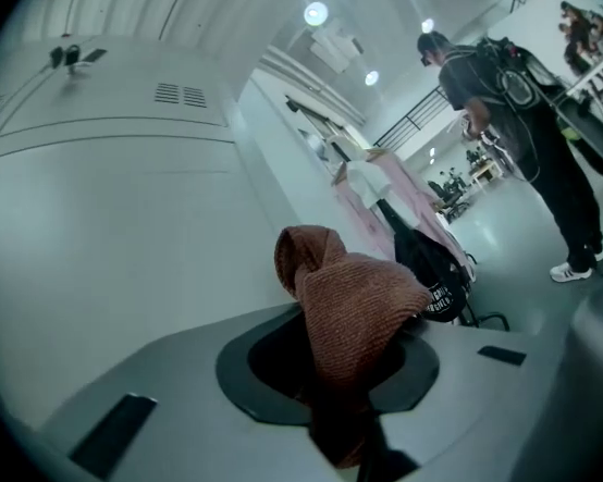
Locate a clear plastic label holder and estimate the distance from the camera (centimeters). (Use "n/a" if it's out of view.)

n/a

Is distance camera to the spot at <427, 164> smaller than 200 cm?

No

At which pixel can you see any cloth, and how far away, in centimeters? (Use "n/a" if it's out of view.)

<344, 313>, 7 cm

